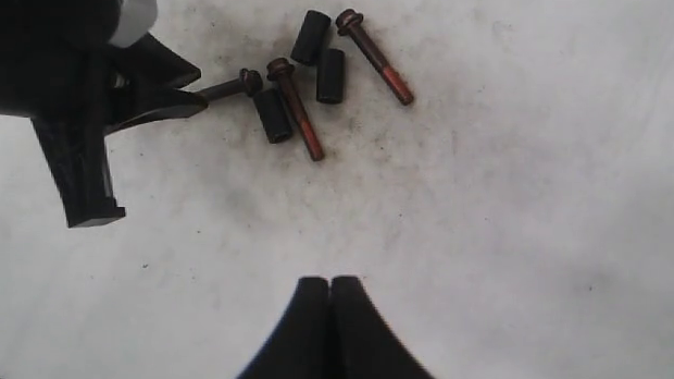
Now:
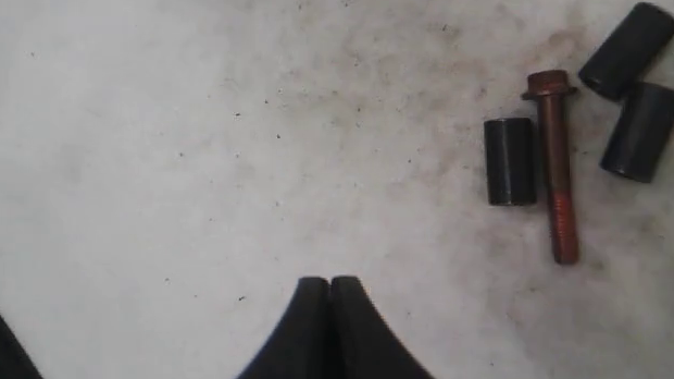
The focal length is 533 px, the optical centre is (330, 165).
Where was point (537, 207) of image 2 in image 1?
[296, 137]
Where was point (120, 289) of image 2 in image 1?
[61, 298]
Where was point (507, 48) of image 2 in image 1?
[256, 58]
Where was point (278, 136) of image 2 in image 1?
[143, 154]
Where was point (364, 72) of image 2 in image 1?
hidden
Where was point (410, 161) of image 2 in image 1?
[224, 138]
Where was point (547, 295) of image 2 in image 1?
[317, 182]
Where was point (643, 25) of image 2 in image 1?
[312, 21]
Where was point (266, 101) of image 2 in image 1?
[130, 136]
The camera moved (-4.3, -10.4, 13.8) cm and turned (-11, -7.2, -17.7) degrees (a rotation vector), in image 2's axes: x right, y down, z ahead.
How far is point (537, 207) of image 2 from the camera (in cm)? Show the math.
Match in image 1: (296, 137)
Lens distortion: small
With the camera's turn undone = (296, 137) rotated by (11, 7.2, 17.7) degrees = (389, 35)
Disparity in y = 35 - 207 = -172 px
Pixels from centre = 35 - 165 = -130 px
Depth = (focal length · move down - pixels from centre · move ahead) / disparity = (533 · (-10.4) - (-130) · 13.8) / (-172) = (-5543.2 - (-1794)) / (-172) = -3749.2 / (-172) = 21.8 cm
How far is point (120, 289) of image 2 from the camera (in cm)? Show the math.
Match in image 1: (61, 298)
Lens distortion: small
With the camera's turn undone = (61, 298) rotated by (11, 7.2, 17.7) degrees = (133, 119)
Disparity in y = 119 - 289 = -170 px
Pixels from centre = 119 - 165 = -46 px
Depth = (focal length · move down - pixels from centre · move ahead) / disparity = (533 · (-10.4) - (-46) · 13.8) / (-170) = (-5543.2 - (-634.8)) / (-170) = -4908.4 / (-170) = 28.9 cm
